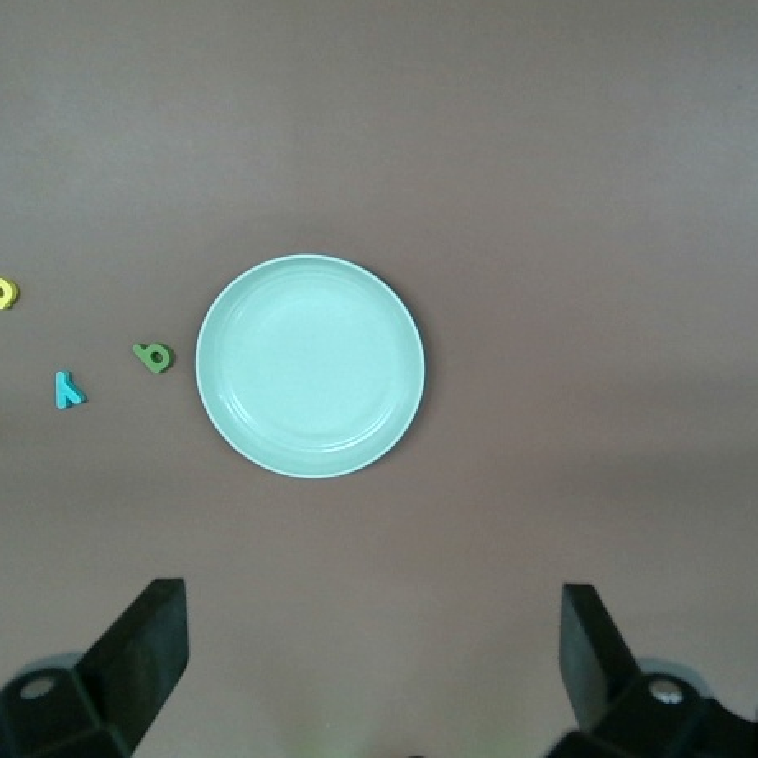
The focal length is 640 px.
To center the mint-green plate at (309, 359) on the tool axis, the gripper moves 8.6 cm left and 1.8 cm up.
Depth-wise, along the approach, the mint-green plate at (309, 359) lies in front of the fingers by 41.3 cm.
